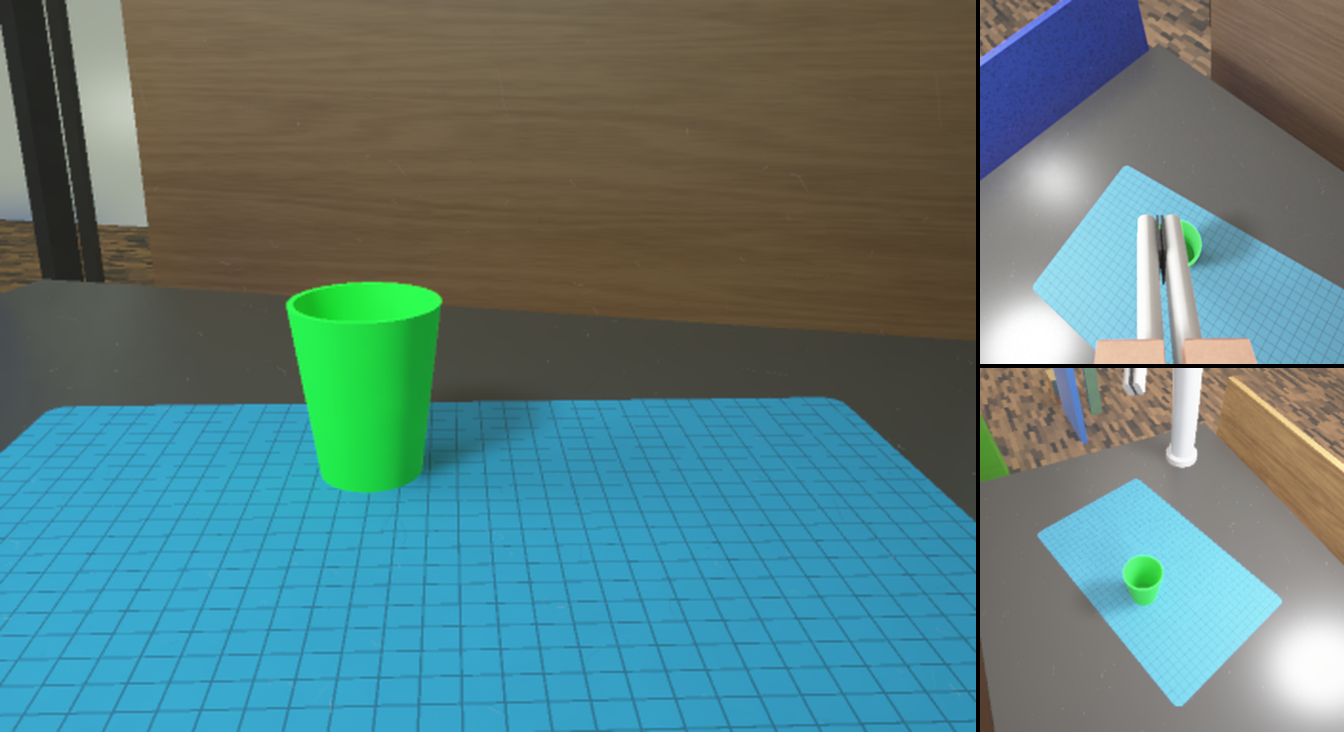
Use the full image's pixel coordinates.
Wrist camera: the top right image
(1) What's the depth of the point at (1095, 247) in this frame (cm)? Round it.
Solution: Its depth is about 54cm.
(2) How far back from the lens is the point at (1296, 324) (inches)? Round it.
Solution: Roughly 18in.
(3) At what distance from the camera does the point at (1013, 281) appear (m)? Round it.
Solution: The camera is 0.54m from the point at (1013, 281).
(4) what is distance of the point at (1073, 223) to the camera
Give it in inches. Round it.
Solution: Its depth is about 23in.
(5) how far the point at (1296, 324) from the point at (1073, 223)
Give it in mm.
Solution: Just about 422mm.
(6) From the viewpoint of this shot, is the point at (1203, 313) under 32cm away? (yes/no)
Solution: no
